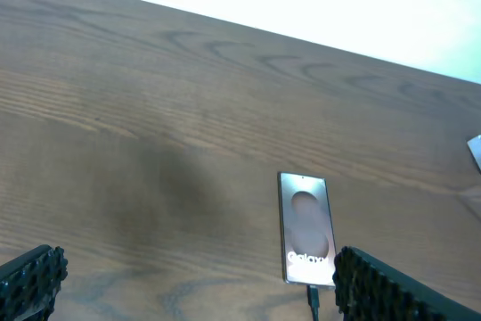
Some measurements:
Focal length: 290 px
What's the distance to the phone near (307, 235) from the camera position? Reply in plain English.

The z-distance from the camera to the phone near (307, 235) is 40.4 centimetres.

